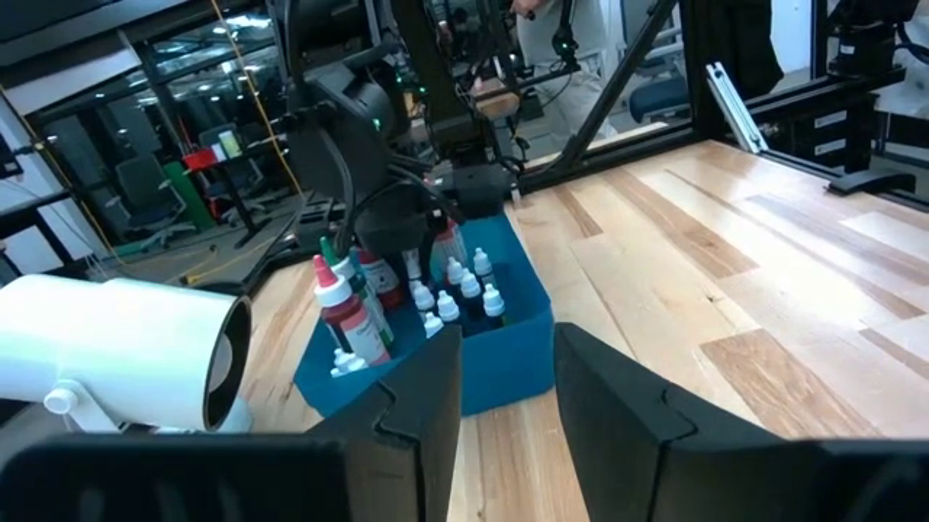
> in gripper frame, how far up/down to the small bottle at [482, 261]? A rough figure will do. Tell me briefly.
Go 0.10 metres down.
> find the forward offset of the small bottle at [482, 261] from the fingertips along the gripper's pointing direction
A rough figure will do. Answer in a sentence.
Along where the gripper points, the separation between its tips and the small bottle at [482, 261] is 0.34 metres.
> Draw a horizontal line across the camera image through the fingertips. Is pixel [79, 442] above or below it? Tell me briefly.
Pixel [79, 442] appears below the fingertips in the camera image.
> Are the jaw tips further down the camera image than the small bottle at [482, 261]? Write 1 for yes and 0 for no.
1.
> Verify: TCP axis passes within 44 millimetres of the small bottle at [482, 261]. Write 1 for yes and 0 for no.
0
